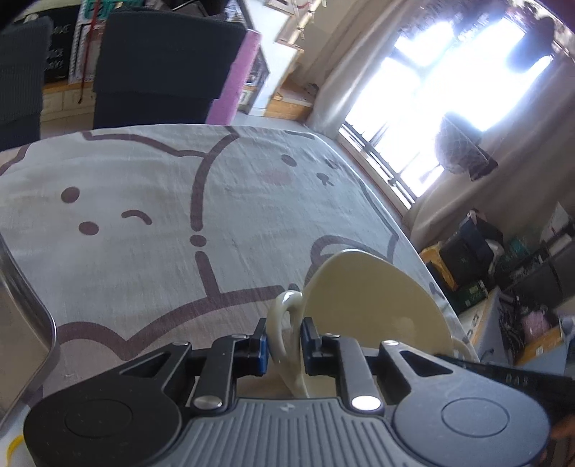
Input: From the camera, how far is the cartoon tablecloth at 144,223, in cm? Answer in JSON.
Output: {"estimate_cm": 20.5}
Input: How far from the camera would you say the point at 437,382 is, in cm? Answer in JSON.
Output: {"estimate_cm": 6.3}
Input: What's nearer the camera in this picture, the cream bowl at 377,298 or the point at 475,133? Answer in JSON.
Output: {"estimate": "cream bowl at 377,298"}
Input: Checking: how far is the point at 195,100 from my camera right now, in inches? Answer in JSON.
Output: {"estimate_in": 25.9}
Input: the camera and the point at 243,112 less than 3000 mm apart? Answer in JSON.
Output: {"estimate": true}
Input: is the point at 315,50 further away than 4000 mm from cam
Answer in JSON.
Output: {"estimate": false}
